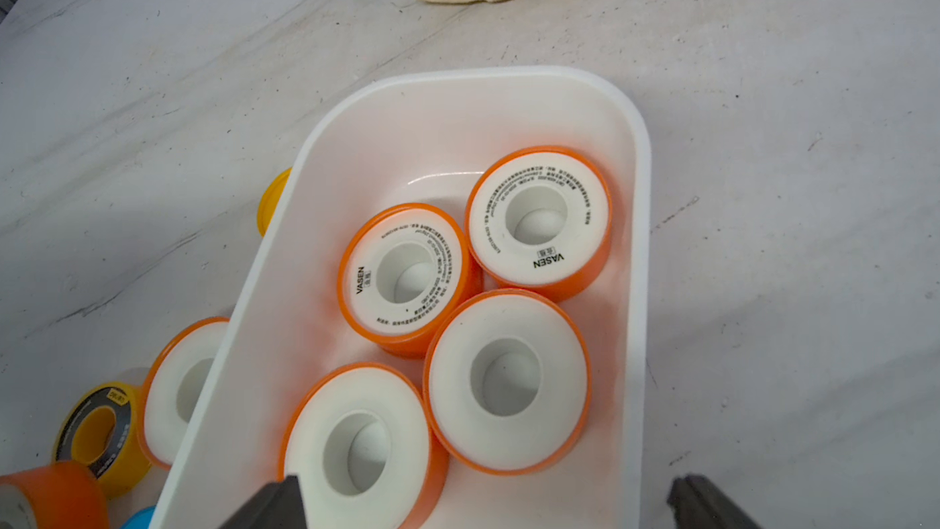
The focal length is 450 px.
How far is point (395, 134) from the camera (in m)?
0.246
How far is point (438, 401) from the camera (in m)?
0.194
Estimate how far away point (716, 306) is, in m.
0.206
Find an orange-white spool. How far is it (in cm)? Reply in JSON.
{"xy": [538, 214], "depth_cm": 23.4}
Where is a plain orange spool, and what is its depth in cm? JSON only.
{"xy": [37, 513], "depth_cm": 20.6}
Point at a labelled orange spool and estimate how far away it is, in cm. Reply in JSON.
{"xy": [408, 267], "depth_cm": 24.1}
